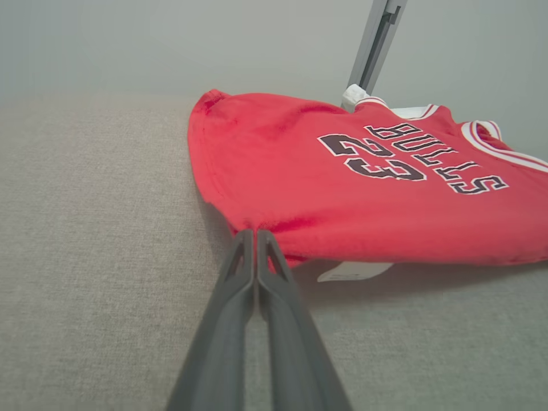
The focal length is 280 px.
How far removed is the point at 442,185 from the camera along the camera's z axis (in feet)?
0.84

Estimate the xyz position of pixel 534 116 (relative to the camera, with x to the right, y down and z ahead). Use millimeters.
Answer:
(710, -243, 778)

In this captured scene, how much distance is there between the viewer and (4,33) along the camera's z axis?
0.54 meters

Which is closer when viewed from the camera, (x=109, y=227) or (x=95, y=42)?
(x=109, y=227)

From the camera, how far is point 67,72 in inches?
23.81

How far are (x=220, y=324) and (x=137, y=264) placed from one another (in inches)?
4.73

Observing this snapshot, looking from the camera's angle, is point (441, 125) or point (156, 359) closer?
point (156, 359)

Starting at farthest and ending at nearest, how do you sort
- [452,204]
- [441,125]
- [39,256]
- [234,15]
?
[234,15] > [441,125] > [452,204] > [39,256]

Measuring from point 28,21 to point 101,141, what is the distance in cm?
54.2

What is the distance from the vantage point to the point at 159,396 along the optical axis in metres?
0.12

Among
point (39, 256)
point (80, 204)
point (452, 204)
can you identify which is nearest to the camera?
point (39, 256)

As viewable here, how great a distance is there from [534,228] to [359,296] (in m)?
0.14

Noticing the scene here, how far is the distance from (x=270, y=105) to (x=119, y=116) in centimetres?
17.0

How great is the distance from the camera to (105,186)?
20.8cm

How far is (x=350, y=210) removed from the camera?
18.5cm

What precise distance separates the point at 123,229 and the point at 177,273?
0.167 feet

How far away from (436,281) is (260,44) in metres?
0.60

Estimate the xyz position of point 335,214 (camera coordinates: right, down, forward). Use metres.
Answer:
(0.039, 0.006, 0.180)

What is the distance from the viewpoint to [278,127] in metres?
0.30

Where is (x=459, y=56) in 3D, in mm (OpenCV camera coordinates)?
(433, -348, 675)

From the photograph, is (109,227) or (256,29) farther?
(256,29)

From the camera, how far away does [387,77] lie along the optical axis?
69.6cm

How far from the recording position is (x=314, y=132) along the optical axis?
0.31 meters
